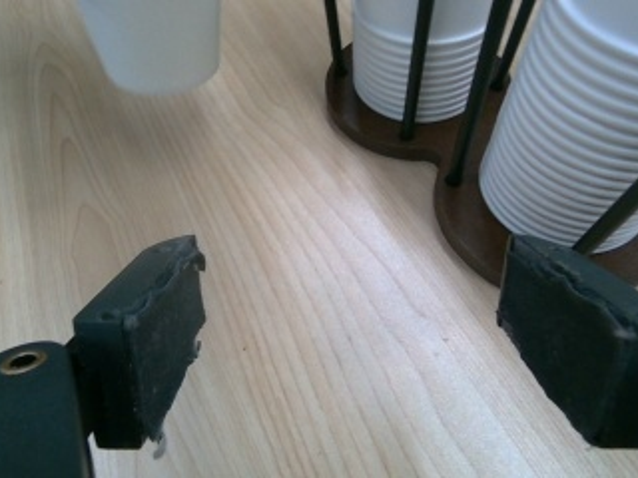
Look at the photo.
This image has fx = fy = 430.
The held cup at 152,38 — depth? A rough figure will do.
18 centimeters.

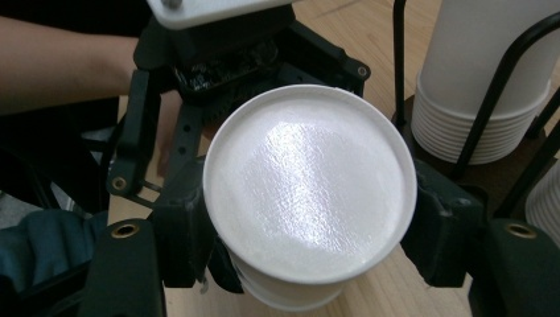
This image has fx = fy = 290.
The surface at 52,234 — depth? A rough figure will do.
28 centimeters.

